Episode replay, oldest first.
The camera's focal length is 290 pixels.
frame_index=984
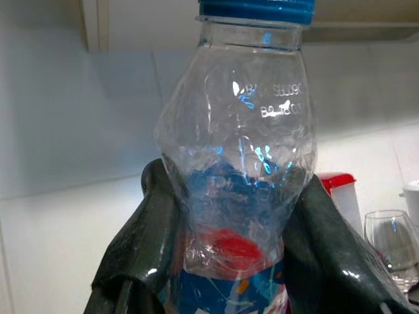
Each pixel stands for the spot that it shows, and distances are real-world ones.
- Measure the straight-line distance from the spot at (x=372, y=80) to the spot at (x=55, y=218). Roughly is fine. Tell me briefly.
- approx 81 centimeters
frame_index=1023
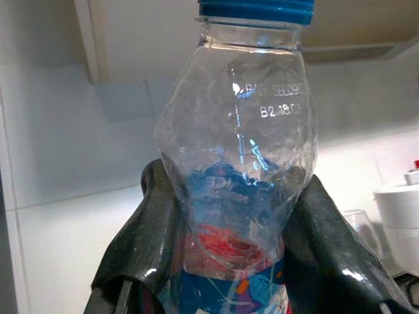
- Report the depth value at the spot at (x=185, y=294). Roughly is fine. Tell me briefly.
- The depth is 8 centimeters.
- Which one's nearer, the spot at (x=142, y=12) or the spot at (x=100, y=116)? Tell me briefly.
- Pretty sure it's the spot at (x=142, y=12).
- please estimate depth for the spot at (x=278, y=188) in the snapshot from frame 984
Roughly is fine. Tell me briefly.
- It's roughly 7 centimeters from the lens.
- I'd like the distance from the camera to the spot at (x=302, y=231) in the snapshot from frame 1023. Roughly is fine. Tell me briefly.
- Close to 7 centimeters.
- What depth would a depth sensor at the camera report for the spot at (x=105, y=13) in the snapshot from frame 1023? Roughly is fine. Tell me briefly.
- Depth: 38 centimeters.
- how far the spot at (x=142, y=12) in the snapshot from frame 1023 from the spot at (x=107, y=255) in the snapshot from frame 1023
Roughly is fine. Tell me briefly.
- ~41 centimeters
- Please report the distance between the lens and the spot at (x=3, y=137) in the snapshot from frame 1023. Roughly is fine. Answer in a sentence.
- The camera is 52 centimeters from the spot at (x=3, y=137) in the snapshot from frame 1023.
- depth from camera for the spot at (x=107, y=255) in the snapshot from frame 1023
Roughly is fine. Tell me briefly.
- Estimated at 6 centimeters.
